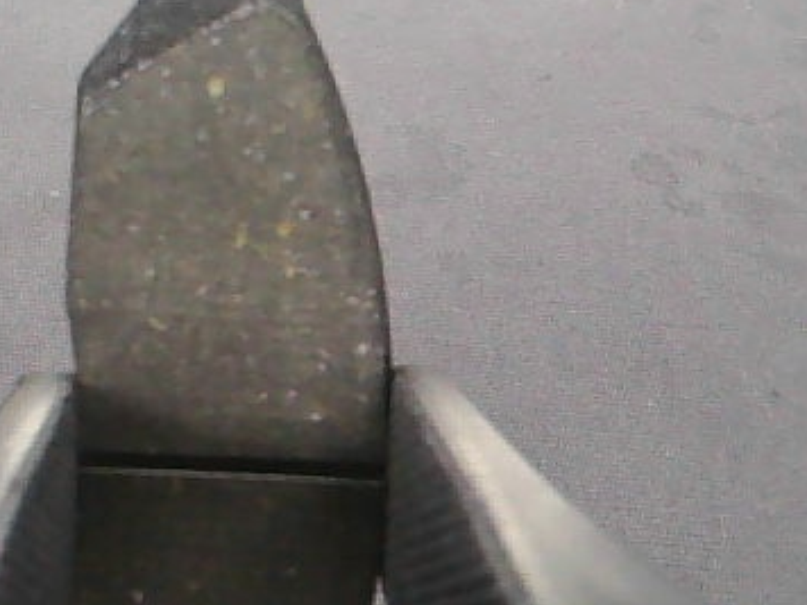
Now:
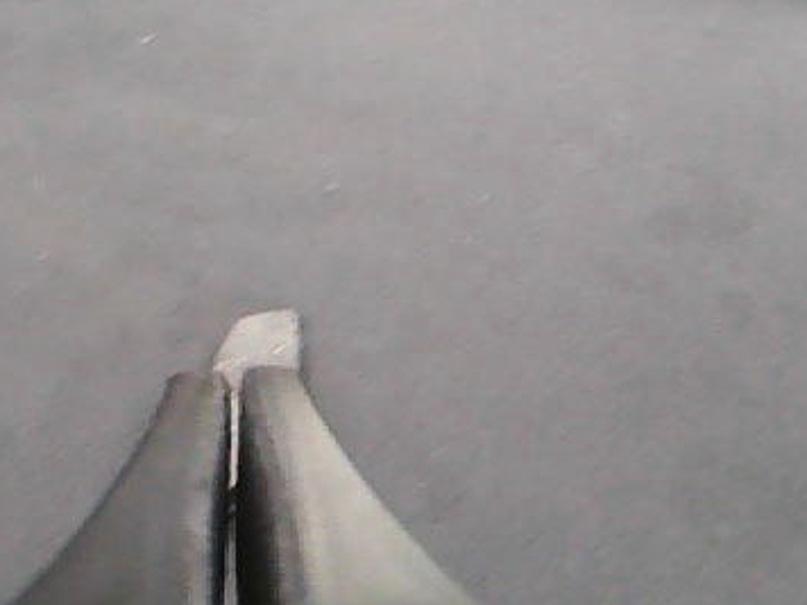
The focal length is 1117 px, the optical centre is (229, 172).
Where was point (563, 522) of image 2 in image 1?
hidden
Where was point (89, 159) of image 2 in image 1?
out of view
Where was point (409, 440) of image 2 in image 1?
hidden
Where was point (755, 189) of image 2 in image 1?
[468, 142]
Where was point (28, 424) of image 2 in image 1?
out of view
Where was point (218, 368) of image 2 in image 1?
out of view
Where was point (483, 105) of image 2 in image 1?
hidden
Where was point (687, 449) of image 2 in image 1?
hidden
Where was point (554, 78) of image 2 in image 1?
hidden
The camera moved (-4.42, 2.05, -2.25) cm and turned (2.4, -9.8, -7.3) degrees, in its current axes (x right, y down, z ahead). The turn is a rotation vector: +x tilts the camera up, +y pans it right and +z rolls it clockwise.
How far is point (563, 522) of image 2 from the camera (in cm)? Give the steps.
In image 1: hidden, so can't triangulate
Depth ~ 38.7 cm
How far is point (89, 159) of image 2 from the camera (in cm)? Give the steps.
In image 1: out of view, so can't triangulate
Depth ~ 57.1 cm
